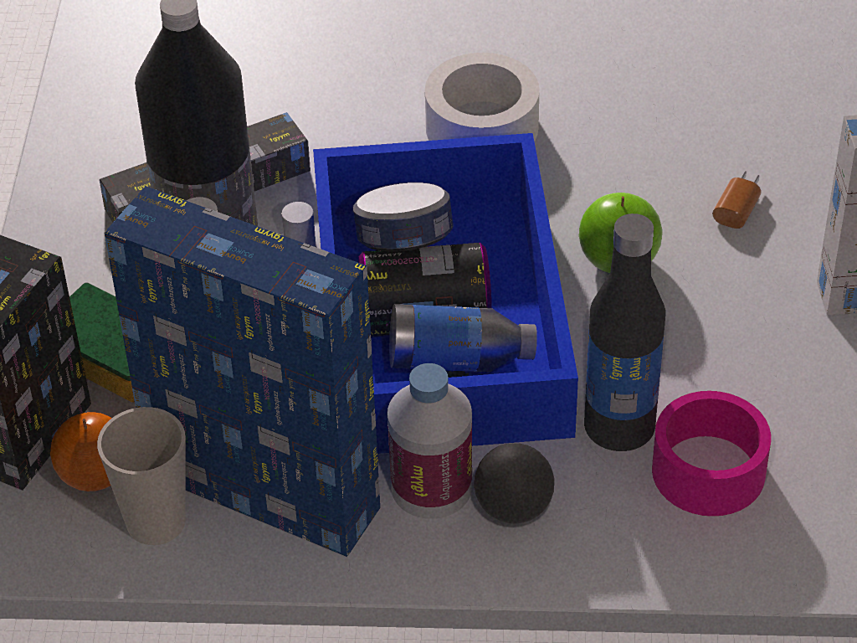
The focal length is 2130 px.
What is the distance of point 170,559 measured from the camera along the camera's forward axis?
1.706 m

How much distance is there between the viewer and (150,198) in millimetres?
1584

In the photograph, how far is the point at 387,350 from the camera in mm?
1853

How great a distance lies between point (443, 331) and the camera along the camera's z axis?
1.772 m

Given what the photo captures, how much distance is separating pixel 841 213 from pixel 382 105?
1.639 ft

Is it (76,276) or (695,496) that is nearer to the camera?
(695,496)

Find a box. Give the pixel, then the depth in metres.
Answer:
(253, 363), 1.584 metres

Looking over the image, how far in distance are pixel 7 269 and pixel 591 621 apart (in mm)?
538

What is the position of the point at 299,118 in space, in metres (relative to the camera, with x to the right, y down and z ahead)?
(-0.126, -0.197, 2.069)

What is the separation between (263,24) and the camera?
216.9 centimetres

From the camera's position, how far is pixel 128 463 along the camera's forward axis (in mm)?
1708

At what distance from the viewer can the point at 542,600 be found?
167.2 cm

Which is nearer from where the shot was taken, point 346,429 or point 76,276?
point 346,429

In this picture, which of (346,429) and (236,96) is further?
(236,96)

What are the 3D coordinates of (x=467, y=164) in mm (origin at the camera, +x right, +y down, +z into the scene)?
(35, -143, 1941)

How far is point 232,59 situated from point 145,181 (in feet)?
0.780

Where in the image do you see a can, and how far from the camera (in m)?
(402,217), 1.819 m

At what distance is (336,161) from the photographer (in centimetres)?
192.4

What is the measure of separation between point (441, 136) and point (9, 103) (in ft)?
4.182
